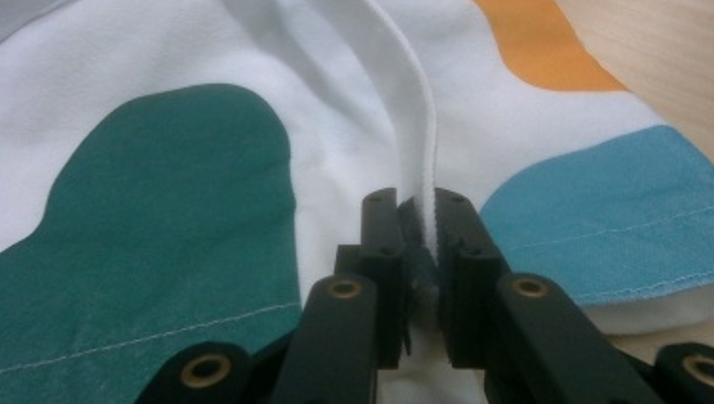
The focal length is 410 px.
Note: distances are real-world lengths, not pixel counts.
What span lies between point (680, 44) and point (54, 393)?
0.28 m

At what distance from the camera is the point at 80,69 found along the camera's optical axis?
0.672 feet

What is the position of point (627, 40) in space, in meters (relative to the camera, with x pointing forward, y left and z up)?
(0.196, -0.134, 0.080)

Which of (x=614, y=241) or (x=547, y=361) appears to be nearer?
(x=547, y=361)

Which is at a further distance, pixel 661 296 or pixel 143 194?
pixel 143 194

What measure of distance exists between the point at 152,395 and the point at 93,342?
0.326 ft

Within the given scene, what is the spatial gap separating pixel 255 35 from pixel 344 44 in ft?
0.16

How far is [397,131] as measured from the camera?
6.34 inches

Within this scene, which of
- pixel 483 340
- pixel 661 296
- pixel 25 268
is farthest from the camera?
pixel 25 268

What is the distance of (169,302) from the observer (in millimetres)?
140

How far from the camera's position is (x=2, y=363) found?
130 millimetres

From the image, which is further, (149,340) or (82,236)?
(82,236)

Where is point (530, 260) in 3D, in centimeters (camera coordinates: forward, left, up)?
(13.4, -5.7, -1.9)

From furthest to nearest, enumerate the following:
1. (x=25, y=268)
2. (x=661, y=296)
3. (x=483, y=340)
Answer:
(x=25, y=268), (x=661, y=296), (x=483, y=340)

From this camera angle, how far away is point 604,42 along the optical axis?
0.20m

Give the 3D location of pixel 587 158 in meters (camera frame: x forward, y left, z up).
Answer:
(0.166, -0.096, 0.018)

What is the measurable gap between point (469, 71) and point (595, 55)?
0.203 feet

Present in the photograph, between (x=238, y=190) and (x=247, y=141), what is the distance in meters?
0.03

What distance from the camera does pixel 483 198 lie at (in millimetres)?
160

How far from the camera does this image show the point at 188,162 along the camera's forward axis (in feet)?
0.59

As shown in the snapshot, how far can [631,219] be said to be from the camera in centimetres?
14.6

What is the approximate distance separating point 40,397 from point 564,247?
164 mm

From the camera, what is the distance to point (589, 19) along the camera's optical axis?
8.13 inches
